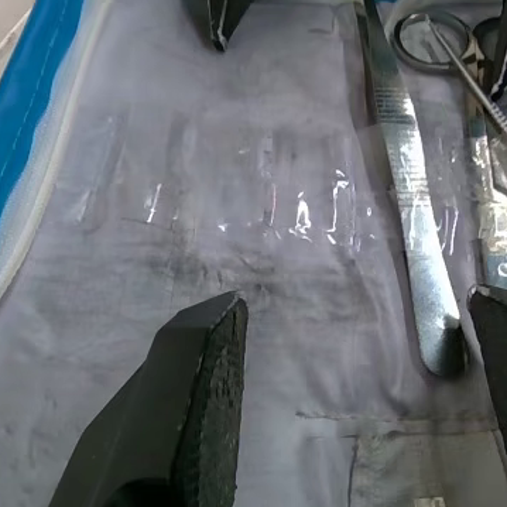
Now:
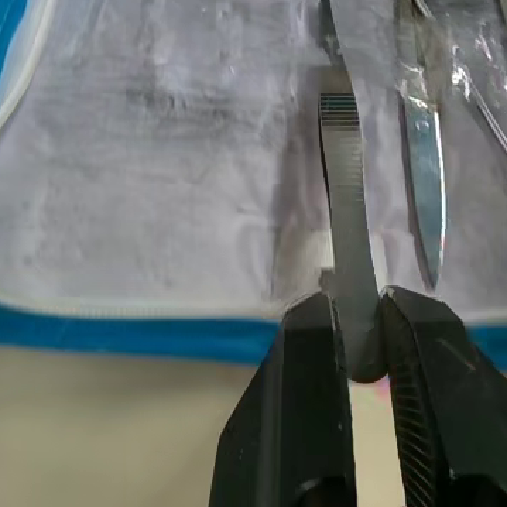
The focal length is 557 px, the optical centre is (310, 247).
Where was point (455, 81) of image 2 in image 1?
out of view
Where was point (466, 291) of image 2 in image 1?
out of view
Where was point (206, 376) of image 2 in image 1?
out of view
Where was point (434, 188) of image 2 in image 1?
out of view
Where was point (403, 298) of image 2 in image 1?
on the gripper
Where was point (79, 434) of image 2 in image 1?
out of view
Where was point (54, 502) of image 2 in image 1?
out of view
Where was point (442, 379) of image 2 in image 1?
on the gripper
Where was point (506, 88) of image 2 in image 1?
out of view
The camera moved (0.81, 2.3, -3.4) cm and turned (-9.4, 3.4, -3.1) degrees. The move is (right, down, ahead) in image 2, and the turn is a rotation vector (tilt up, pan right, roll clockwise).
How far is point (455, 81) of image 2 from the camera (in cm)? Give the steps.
In image 1: out of view, so can't triangulate
Estimated depth ≈ 16.0 cm
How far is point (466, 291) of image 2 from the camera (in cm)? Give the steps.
In image 1: out of view, so can't triangulate
Estimated depth ≈ 13.4 cm
